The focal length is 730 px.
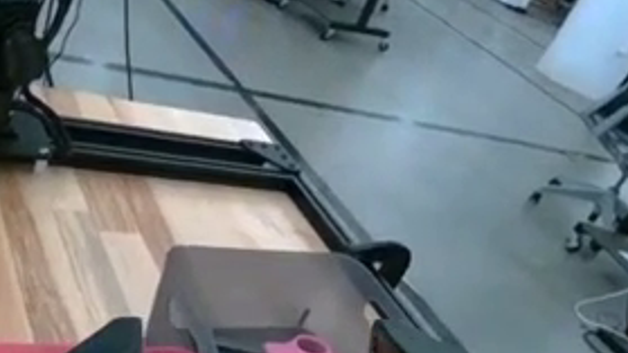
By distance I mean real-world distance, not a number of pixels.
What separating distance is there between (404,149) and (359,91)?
709mm

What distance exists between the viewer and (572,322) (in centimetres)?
312.1

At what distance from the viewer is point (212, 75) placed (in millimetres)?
3787

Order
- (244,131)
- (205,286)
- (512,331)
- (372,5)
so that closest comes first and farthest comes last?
(205,286) < (244,131) < (512,331) < (372,5)

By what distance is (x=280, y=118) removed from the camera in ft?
12.016

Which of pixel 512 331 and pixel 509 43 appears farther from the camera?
pixel 509 43

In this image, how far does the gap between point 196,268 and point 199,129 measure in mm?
386

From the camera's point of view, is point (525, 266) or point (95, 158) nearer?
point (95, 158)

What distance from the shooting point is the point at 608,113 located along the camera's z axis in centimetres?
390.1

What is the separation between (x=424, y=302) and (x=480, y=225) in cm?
93.2

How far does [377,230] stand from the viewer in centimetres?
306.8

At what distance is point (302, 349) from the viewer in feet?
2.034

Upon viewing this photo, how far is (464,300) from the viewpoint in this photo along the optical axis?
2897 millimetres

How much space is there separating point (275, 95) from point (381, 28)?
7.380 feet

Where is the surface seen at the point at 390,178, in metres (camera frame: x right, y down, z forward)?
(0.345, 0.016, 3.597)

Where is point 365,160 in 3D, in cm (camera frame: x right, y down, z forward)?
(23.4, -7.1, 366.9)

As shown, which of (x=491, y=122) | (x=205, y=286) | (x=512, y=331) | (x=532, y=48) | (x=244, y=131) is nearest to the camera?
(x=205, y=286)

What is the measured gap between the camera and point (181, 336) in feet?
1.848

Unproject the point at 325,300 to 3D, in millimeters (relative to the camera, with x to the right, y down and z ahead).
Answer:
(8, 110, 652)

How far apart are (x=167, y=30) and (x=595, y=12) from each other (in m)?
3.425

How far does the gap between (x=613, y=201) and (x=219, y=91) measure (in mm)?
2076

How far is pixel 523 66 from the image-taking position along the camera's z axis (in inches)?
261.32

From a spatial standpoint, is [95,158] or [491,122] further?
[491,122]
